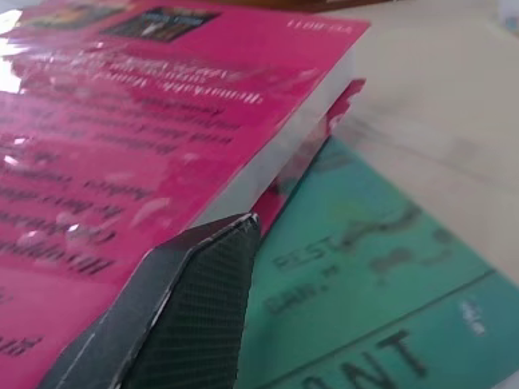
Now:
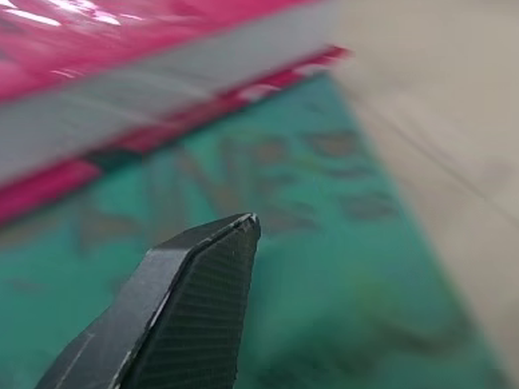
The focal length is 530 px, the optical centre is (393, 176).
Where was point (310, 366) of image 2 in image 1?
[318, 259]
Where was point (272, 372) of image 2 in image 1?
[292, 267]
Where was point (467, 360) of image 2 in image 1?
[426, 236]
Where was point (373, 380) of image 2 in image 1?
[363, 258]
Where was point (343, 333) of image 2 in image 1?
[335, 238]
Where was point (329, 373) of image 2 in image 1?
[332, 260]
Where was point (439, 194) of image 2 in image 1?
[392, 163]
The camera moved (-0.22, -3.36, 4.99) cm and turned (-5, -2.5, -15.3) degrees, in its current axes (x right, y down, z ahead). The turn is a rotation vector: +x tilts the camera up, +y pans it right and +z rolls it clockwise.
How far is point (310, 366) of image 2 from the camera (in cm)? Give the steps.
Match in image 1: (318, 259)
Lens distortion: small
Without the rotation = (318, 259) rotated by (5, 2.5, 15.3) degrees = (329, 193)
Shift in y = 193 - 366 = -173 px
Pixels from centre = 193 - 176 = 17 px
Depth = (focal length × move down - pixels from centre × move ahead) / shift = (530 × (-3.36) - 17 × 4.99) / (-173) = (-1780.8 - 84.83) / (-173) = -1865.63 / (-173) = 10.8 cm
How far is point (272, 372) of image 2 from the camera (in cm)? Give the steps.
Match in image 1: (292, 267)
Lens distortion: small
Without the rotation = (292, 267) rotated by (5, 2.5, 15.3) degrees = (302, 194)
Shift in y = 194 - 372 = -178 px
Pixels from centre = 194 - 176 = 18 px
Depth = (focal length × move down - pixels from centre × move ahead) / shift = (530 × (-3.36) - 18 × 4.99) / (-178) = (-1780.8 - 89.82) / (-178) = -1870.62 / (-178) = 10.5 cm
